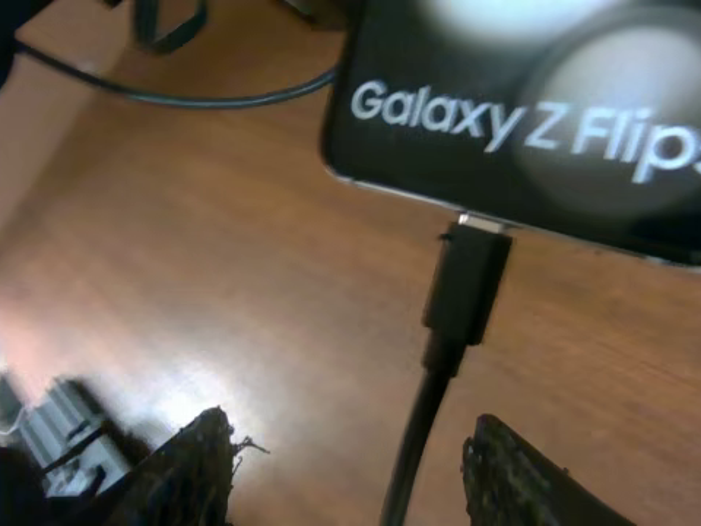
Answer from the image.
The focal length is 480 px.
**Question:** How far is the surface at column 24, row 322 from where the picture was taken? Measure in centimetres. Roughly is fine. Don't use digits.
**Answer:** fifty-eight centimetres

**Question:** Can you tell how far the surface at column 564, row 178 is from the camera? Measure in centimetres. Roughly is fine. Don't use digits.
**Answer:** seven centimetres

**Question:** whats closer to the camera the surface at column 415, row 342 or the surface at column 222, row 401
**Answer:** the surface at column 415, row 342

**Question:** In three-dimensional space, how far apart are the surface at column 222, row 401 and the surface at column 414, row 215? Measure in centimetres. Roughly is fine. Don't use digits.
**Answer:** twenty-two centimetres

